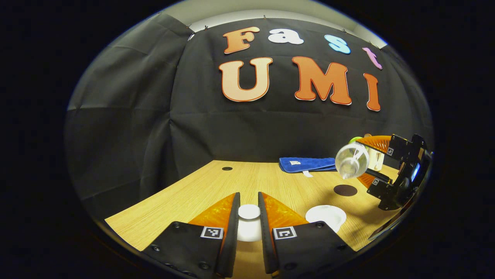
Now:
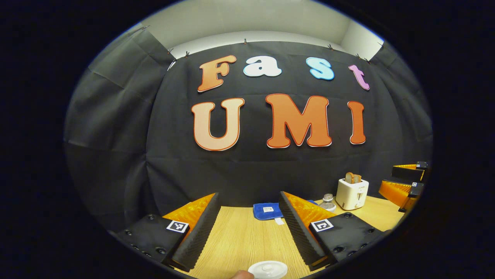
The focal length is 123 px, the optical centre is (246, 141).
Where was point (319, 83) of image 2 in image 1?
[338, 54]
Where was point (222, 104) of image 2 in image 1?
[251, 61]
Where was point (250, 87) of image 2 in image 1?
[276, 51]
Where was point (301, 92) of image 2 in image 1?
[322, 58]
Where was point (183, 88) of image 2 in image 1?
[207, 52]
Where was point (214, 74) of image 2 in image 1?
[240, 40]
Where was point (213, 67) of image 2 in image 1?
[237, 35]
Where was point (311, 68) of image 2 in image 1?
[329, 42]
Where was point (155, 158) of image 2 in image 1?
[179, 115]
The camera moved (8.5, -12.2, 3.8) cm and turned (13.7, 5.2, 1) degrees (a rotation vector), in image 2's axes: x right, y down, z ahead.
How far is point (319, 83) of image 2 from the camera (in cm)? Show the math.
In image 1: (338, 54)
Lens distortion: too large to triangulate
Estimated depth ~ 52.6 cm
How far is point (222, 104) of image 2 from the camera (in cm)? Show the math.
In image 1: (251, 61)
Lens distortion: too large to triangulate
Estimated depth ~ 60.1 cm
